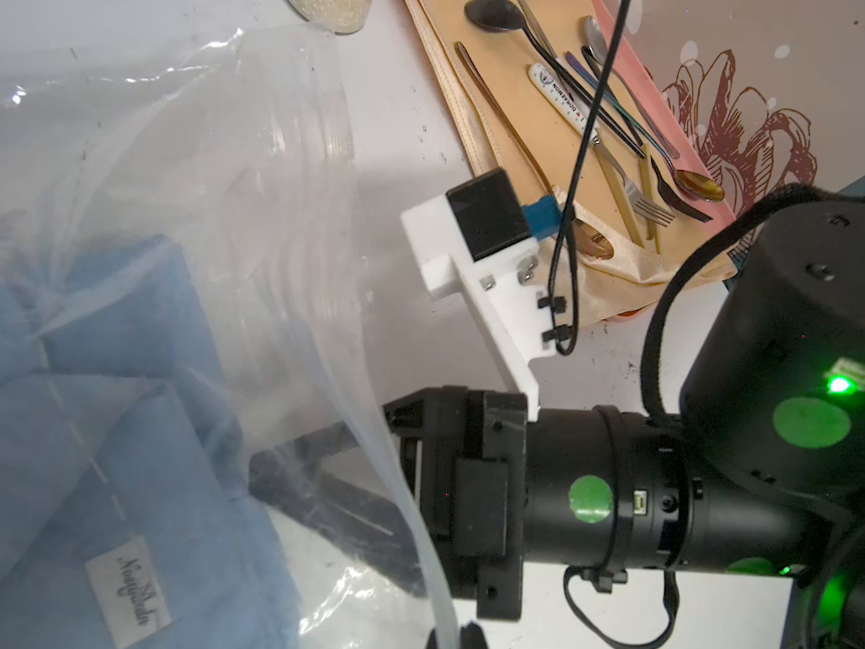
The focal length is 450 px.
Tell me the distance from the viewpoint to the white label. I need it in cm. Just the number.
Answer:
15.3
What is the maximum extent of the white label in cm? Just the number.
Answer:
3.0
